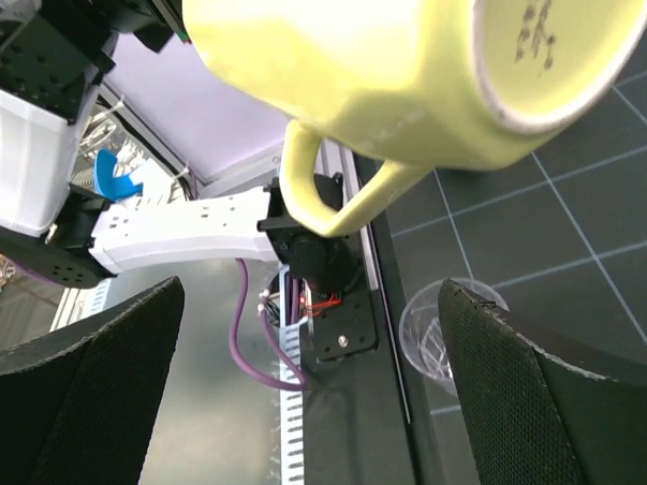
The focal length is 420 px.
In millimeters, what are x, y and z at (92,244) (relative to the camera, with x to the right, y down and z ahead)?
(-234, 2, 420)

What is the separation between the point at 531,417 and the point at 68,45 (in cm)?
30.0

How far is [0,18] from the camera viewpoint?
9.54 inches

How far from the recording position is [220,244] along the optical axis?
0.405 meters

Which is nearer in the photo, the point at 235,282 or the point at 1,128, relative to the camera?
the point at 1,128

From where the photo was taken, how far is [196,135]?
0.688 metres

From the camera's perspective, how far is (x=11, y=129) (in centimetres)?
30.4

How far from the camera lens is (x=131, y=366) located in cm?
10.8

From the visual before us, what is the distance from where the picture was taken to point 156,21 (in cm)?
24.0

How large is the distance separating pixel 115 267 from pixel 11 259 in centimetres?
9.5

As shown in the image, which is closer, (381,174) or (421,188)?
(381,174)

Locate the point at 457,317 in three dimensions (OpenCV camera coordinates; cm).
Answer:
(4.2, 2.3, 13.1)

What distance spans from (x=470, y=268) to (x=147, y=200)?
62.7 cm

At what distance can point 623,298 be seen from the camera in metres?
0.353

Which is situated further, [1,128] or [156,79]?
[156,79]

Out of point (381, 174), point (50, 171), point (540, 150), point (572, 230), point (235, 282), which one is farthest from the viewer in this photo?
point (235, 282)

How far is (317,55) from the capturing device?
0.082 metres

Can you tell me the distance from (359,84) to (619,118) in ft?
1.632

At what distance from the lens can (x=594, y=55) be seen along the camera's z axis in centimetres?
8.1

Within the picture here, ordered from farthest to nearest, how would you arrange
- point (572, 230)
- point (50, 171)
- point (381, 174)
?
point (572, 230) > point (50, 171) > point (381, 174)

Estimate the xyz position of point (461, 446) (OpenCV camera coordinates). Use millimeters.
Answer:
(114, 169, 346)

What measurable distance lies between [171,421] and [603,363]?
51.3 centimetres

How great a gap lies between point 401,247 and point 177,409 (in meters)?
0.330
